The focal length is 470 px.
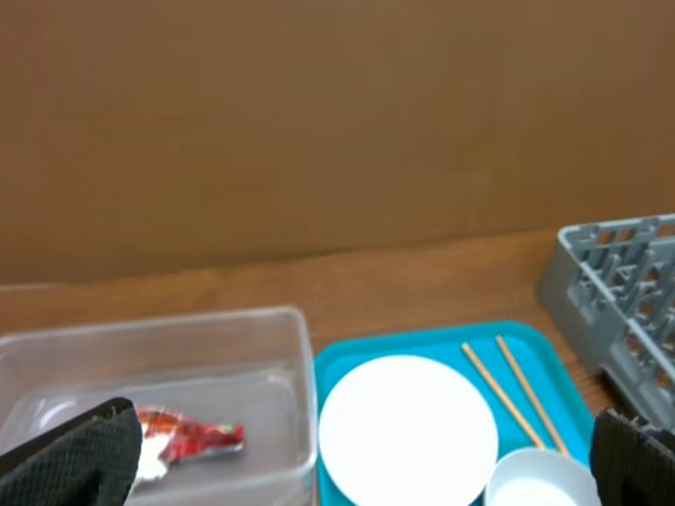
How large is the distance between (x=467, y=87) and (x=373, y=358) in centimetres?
36.3

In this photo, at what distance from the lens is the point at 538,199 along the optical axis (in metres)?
0.731

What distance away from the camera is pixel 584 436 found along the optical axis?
1.623 ft

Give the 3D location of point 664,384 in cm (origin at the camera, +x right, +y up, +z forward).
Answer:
(34.2, -13.8, 46.8)

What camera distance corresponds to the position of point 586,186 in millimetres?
726

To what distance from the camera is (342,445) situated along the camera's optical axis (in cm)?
49.1

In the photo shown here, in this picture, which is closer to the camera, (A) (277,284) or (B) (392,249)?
(A) (277,284)

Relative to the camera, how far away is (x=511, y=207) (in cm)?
73.5

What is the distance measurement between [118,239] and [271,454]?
37.9 centimetres

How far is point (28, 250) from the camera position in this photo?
0.678 meters

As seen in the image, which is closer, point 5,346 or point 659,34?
point 5,346

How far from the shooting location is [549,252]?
2.427 ft

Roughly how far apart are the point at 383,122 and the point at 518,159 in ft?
0.712

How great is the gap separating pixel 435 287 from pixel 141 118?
44.2 centimetres

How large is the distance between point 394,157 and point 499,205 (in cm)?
20.3

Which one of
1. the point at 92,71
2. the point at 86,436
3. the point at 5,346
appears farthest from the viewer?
the point at 92,71

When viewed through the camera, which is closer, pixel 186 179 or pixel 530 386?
pixel 530 386

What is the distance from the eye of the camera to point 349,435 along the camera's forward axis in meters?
0.501

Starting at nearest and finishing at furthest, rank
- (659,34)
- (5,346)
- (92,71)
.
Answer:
1. (5,346)
2. (92,71)
3. (659,34)

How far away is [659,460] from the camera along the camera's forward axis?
0.070 meters

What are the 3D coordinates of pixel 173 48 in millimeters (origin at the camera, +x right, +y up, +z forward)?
(-176, 222, 525)

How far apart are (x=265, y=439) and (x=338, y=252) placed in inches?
12.70

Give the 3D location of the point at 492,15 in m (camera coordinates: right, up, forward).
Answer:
(0.180, 0.276, 0.537)
